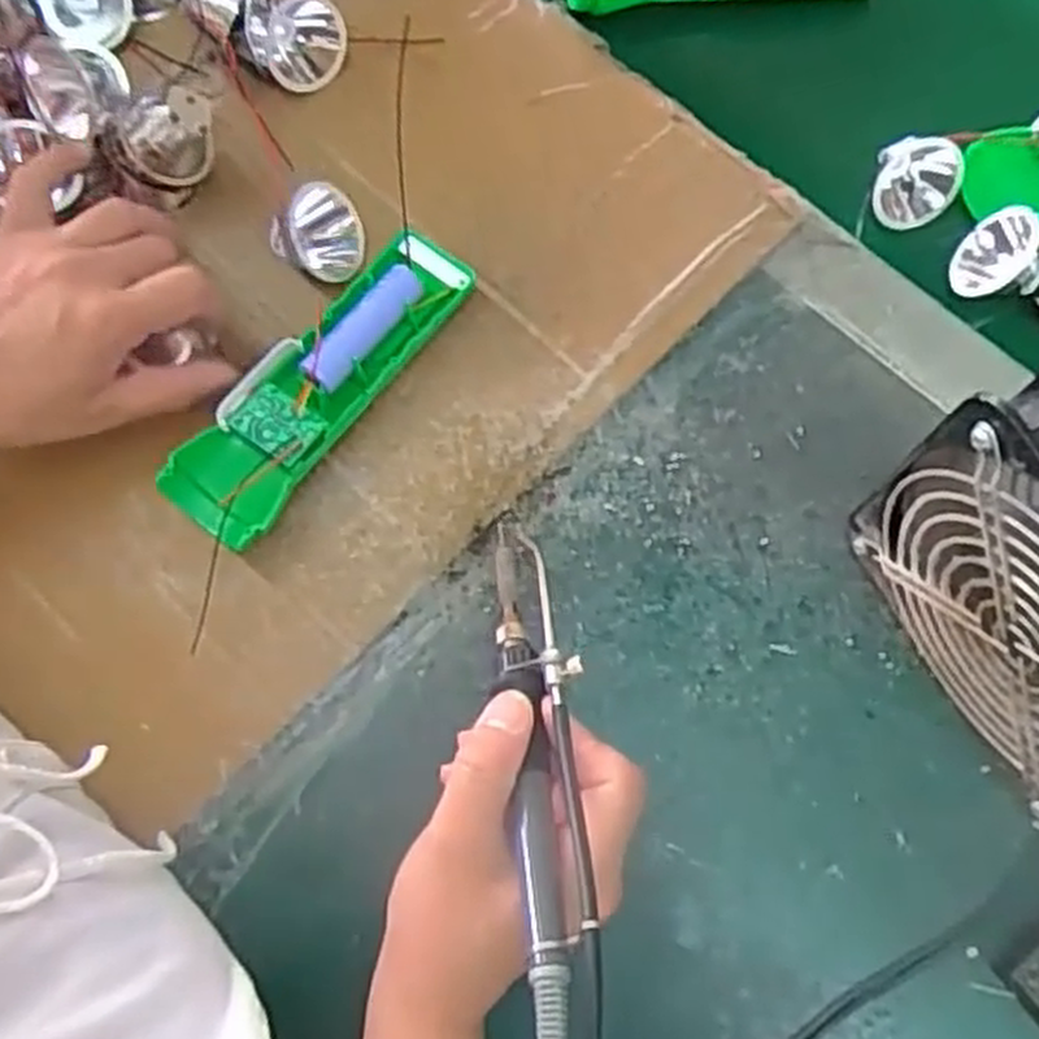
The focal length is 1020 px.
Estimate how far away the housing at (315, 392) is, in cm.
42.8
